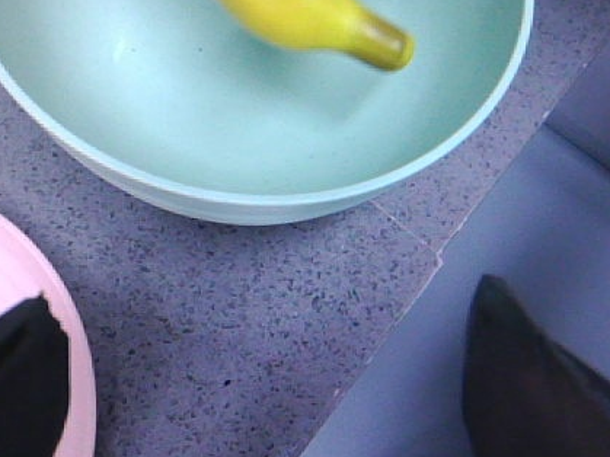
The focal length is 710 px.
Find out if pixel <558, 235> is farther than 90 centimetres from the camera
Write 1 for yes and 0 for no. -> 1
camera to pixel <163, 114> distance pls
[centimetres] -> The camera is 29.9 centimetres from pixel <163, 114>.
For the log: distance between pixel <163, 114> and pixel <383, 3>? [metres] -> roughly 0.109 metres
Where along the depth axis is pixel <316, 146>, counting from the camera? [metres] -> Somewhere near 0.300 metres.
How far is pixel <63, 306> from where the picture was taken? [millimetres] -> Around 259 millimetres.
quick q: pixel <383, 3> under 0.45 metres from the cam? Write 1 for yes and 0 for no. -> 1
